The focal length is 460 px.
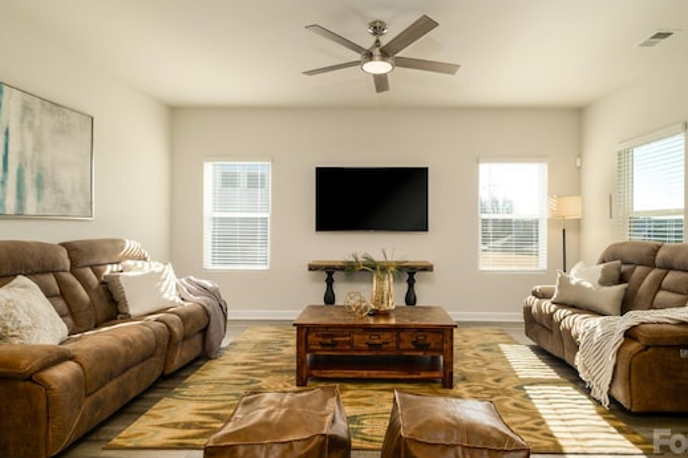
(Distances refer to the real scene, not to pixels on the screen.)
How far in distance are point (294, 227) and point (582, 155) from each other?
12.4ft

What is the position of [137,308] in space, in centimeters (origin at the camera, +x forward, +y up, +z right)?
(372, -63, -163)

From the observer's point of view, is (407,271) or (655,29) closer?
(655,29)

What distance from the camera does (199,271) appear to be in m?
6.04

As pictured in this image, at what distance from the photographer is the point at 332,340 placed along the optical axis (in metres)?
3.41

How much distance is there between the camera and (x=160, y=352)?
132 inches

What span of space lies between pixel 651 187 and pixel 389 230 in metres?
2.86

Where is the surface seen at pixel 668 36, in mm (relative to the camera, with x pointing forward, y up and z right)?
(3495, 1526, 2575)

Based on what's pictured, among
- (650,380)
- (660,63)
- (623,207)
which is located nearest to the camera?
(650,380)

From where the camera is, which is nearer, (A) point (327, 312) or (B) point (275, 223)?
(A) point (327, 312)

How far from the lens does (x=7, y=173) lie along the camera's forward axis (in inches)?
135

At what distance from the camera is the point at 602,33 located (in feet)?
11.5

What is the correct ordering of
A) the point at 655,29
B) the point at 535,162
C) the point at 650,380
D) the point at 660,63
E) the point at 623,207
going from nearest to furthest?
the point at 650,380
the point at 655,29
the point at 660,63
the point at 623,207
the point at 535,162

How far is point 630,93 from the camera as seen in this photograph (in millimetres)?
4636

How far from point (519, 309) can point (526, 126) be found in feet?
7.70

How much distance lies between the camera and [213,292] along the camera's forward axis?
14.6 ft

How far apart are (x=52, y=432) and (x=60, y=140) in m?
2.61

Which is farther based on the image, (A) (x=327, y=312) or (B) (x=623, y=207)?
(B) (x=623, y=207)

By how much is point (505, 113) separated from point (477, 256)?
1.88 m

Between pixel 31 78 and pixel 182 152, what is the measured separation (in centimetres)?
240

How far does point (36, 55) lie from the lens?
373 cm

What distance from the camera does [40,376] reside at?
2.27m

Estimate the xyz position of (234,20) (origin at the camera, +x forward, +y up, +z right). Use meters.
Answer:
(3.45, 1.56, -0.81)
